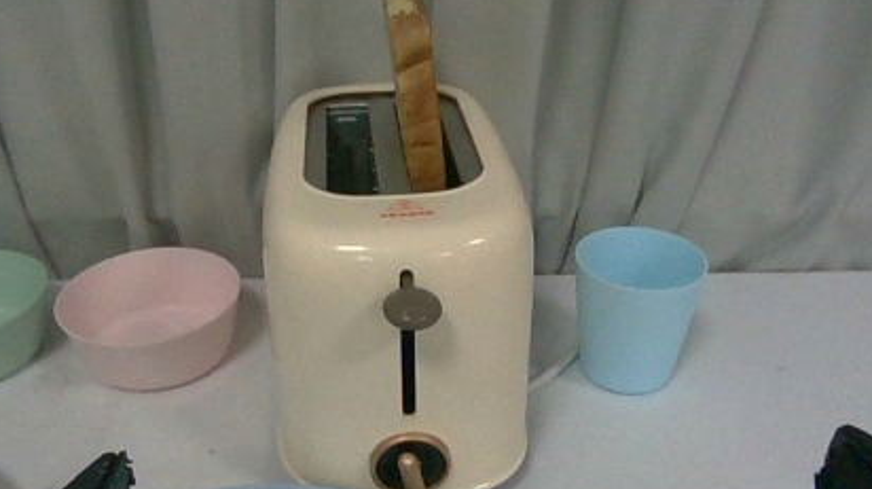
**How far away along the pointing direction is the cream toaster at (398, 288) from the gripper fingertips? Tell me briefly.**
22.7 centimeters more.

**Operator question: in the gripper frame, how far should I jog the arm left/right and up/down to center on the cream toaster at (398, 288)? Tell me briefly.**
It's 0.2 centimeters to the right and 11.5 centimeters down.

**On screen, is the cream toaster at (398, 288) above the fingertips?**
Yes.

